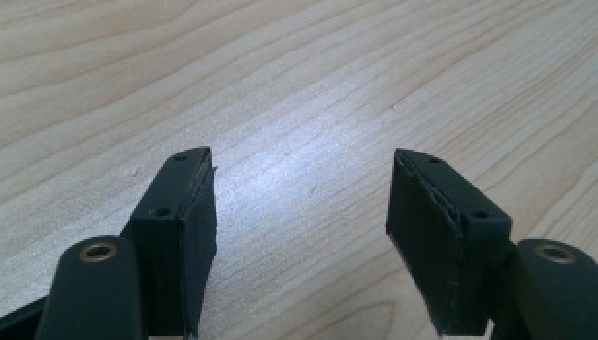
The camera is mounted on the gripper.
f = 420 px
extra camera distance pixel (571, 234) compared to pixel (86, 181): 41 mm.
farther from viewpoint pixel (327, 331) vs pixel (146, 37): Pixel (146, 37).
pixel (266, 337) z distance from camera: 111 mm.
pixel (571, 234) distance from pixel (146, 37): 168 mm.
camera range to pixel (270, 253): 122 mm.
